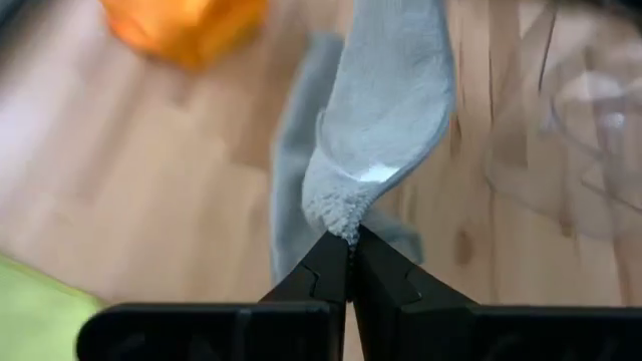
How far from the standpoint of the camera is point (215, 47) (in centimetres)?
32.5

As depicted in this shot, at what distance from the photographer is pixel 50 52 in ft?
1.056

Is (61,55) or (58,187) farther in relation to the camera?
(61,55)

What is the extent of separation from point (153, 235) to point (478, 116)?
0.349 metres

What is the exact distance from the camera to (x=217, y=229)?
0.278 m

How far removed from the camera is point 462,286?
286mm

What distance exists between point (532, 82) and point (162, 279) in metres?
0.454

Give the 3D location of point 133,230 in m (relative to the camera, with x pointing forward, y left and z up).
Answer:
(0.268, 0.157, -0.039)

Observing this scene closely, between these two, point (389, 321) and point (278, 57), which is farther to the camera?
point (278, 57)

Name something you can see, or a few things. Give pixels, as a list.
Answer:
- grey towel [345,215]

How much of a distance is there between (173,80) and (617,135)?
1.653 ft

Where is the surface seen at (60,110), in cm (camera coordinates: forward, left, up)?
(30.0, 24.5, 6.8)

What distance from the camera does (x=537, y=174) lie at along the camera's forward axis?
1.123 ft

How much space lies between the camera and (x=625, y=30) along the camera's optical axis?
0.454m

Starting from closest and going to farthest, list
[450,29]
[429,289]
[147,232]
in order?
[429,289]
[147,232]
[450,29]

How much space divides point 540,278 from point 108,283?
1.220ft

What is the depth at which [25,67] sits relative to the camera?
0.312 metres

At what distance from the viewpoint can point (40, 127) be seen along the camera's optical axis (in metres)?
0.291
